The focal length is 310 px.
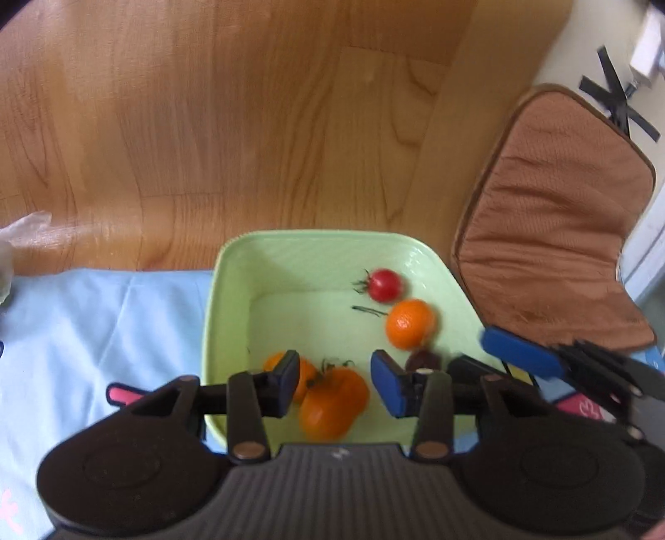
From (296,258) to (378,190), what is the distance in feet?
0.358

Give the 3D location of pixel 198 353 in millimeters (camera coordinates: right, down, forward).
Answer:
(-103, 49, 205)

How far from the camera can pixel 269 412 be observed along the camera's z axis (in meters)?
0.100

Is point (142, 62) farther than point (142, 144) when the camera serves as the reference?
No

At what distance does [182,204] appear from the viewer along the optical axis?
26.5 cm

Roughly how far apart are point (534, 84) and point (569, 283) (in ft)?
0.852

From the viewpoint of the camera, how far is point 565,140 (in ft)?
0.766

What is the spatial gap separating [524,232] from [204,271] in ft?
1.152

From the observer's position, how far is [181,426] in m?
0.063

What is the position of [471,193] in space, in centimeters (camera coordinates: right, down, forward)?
(13.6, -9.5, 29.0)

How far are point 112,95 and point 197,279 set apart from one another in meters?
0.186

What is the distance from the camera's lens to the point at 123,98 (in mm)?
170

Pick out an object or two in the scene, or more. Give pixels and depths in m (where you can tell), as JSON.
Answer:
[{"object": "blurred orange tomato", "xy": [332, 401]}, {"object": "brown cushioned chair", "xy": [560, 229], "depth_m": 0.325}, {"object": "light green tray", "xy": [233, 290], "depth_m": 0.212}, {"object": "dark round fruit", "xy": [422, 359], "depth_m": 0.206}, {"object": "printed cloth", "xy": [83, 332], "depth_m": 0.189}, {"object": "red cherry tomato", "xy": [384, 285], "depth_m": 0.249}]

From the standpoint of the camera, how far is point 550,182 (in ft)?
0.885

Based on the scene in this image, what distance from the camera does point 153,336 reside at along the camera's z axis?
0.676 ft

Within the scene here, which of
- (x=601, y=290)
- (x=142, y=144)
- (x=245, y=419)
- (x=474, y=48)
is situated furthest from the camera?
(x=601, y=290)

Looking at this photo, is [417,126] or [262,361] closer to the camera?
[262,361]

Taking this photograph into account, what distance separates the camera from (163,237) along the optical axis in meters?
0.270
